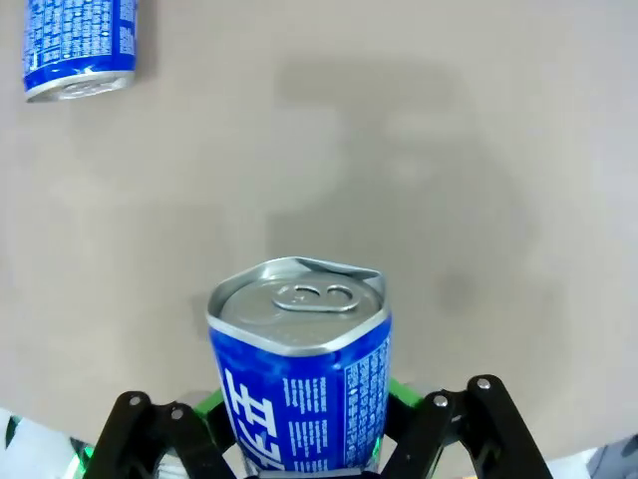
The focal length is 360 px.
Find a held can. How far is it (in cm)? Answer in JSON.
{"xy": [298, 379], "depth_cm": 8.2}
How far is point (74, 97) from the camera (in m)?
0.137
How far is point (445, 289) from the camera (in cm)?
17.4
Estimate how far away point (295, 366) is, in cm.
8.0
